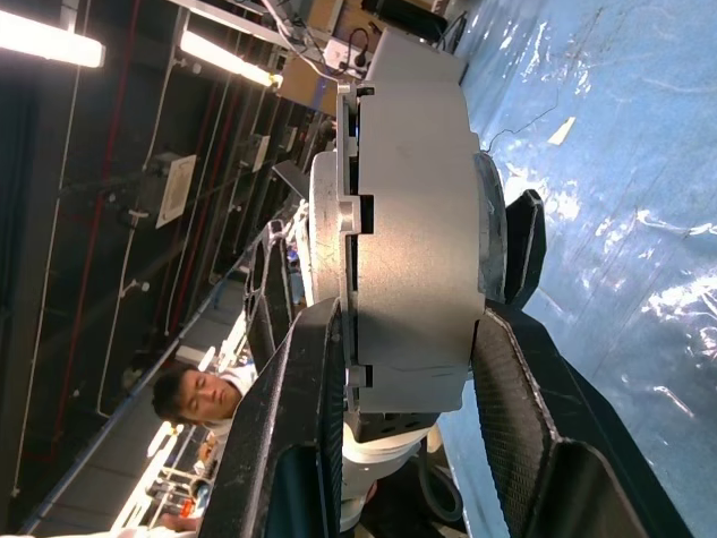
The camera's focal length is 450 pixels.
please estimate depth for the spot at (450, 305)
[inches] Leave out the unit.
3.5
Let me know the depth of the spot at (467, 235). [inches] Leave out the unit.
3.5
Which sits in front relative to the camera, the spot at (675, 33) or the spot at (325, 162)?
spot at (325, 162)
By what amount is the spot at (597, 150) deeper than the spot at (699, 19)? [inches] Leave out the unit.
1.9
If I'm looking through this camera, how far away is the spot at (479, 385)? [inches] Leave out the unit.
3.5
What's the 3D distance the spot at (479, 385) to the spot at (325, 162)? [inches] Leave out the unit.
2.4
